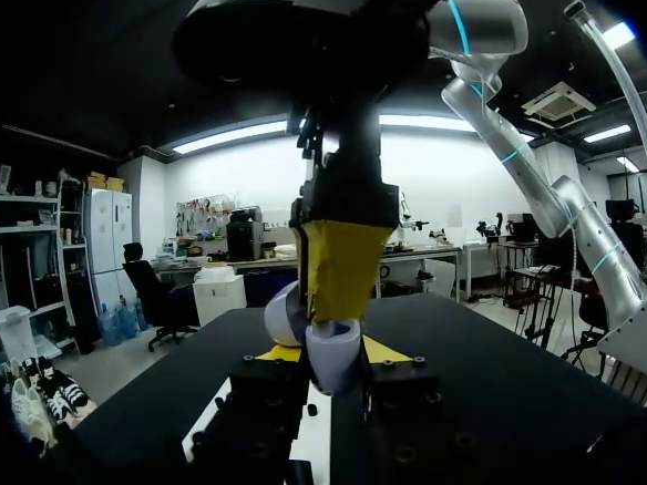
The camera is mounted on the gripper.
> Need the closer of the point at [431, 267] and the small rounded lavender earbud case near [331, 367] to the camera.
The small rounded lavender earbud case near [331, 367]
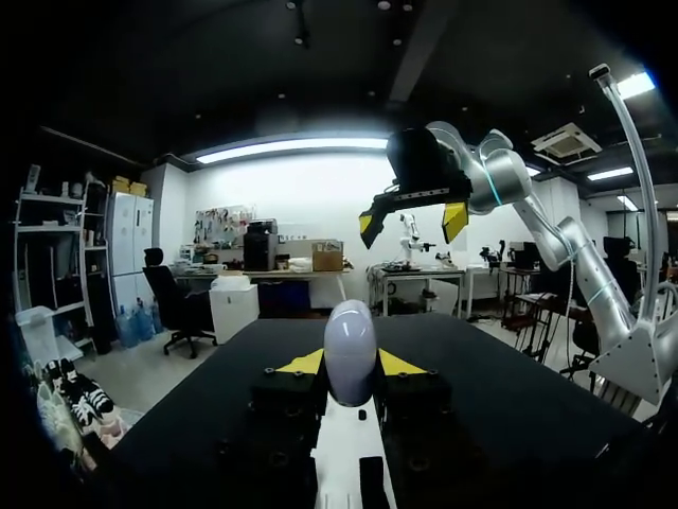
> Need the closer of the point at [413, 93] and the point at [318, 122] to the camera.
The point at [413, 93]
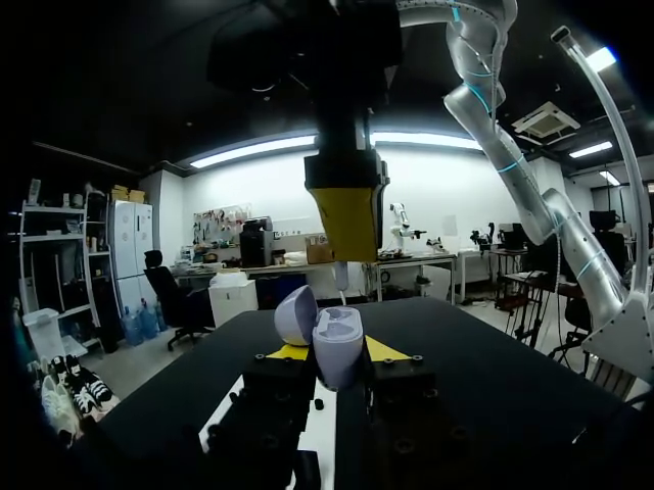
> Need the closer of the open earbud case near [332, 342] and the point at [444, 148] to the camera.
The open earbud case near [332, 342]
